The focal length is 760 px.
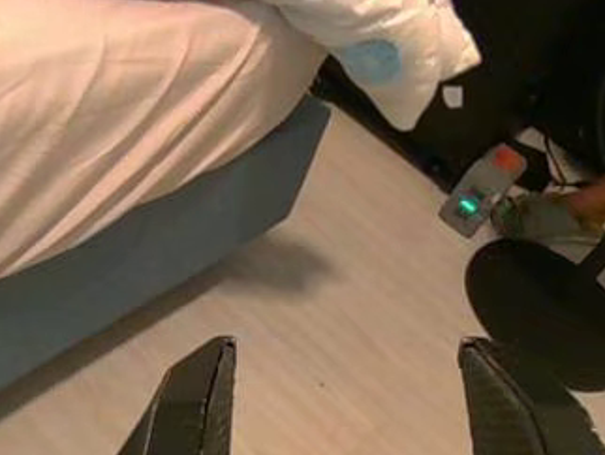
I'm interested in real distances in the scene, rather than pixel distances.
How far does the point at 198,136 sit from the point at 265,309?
0.44 m

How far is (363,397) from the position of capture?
1060 mm

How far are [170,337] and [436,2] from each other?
0.54 m

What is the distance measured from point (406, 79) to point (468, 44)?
9.6 cm

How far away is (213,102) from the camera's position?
0.71 meters

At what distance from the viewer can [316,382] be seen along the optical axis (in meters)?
1.05

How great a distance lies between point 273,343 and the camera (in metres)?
1.07

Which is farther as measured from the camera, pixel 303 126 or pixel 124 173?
pixel 303 126

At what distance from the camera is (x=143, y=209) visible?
2.536ft

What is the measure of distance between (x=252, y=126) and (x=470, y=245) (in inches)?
26.92

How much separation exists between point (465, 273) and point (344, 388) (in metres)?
0.38

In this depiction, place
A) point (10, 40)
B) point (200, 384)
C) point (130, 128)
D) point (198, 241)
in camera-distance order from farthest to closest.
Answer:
1. point (198, 241)
2. point (130, 128)
3. point (10, 40)
4. point (200, 384)

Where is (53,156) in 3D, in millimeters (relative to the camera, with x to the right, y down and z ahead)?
(-191, -54, 585)

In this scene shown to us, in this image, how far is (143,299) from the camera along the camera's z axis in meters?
0.90

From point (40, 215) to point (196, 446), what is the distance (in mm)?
564

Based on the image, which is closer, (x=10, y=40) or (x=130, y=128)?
(x=10, y=40)

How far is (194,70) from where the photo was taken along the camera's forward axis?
2.210 feet

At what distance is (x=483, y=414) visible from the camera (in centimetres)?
10.3

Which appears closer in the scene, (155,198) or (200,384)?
(200,384)

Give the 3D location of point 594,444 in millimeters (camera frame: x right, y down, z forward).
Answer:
(32, 24, 83)

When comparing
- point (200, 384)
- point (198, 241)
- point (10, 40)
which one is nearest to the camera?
point (200, 384)

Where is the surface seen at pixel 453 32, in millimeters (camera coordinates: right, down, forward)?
(155, -200, 805)

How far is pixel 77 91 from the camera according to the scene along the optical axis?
574mm
